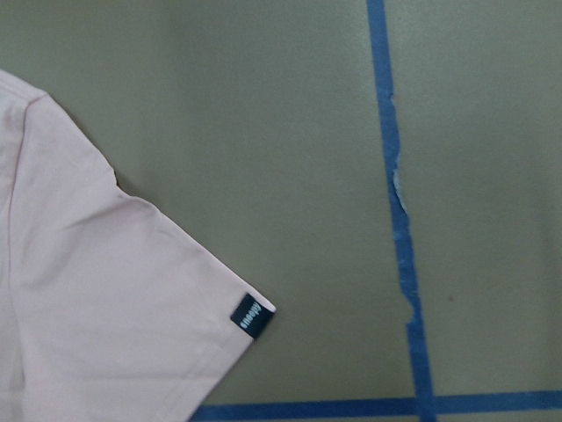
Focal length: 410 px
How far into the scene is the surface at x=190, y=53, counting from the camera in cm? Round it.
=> 27 cm
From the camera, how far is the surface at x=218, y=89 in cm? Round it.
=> 26 cm
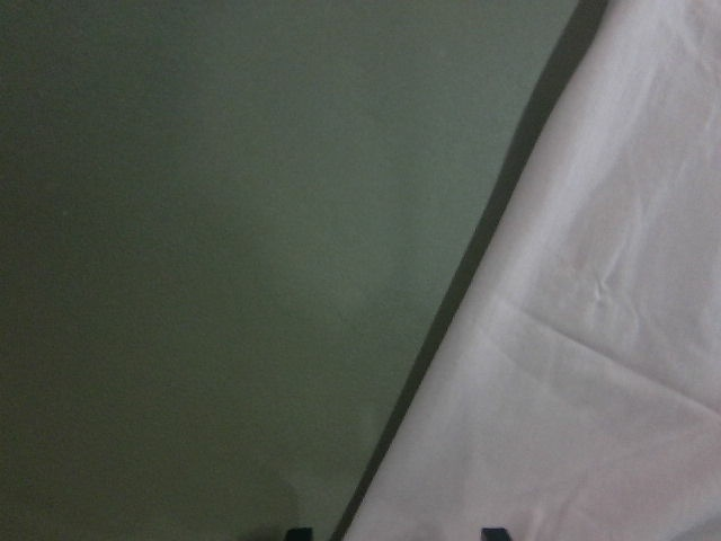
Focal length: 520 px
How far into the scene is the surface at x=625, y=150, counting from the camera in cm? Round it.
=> 19 cm
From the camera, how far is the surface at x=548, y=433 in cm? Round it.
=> 18 cm
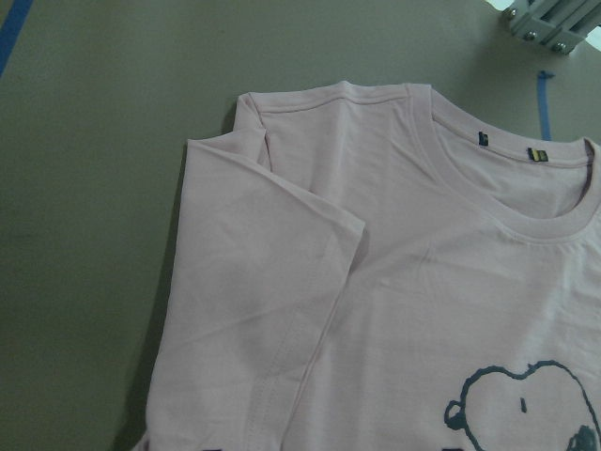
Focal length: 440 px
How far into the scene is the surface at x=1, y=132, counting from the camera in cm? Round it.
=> 24 cm
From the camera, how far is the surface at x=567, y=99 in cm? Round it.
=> 40 cm
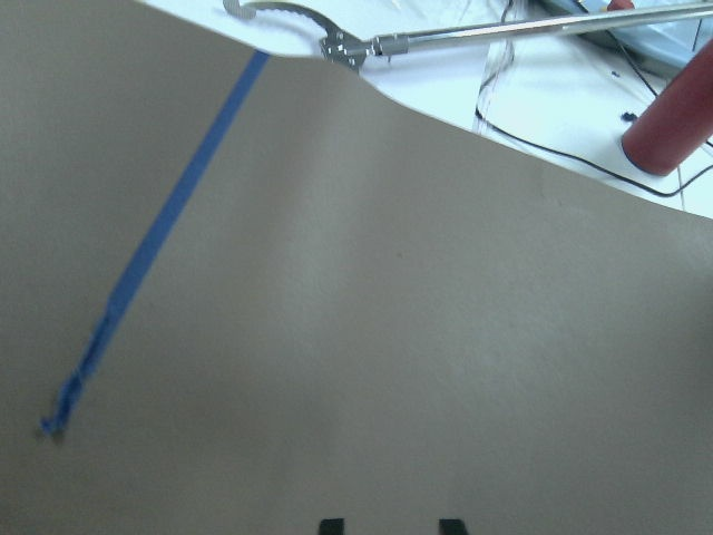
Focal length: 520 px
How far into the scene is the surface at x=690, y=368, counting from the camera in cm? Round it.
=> 29 cm
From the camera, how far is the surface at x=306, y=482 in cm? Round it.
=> 22 cm
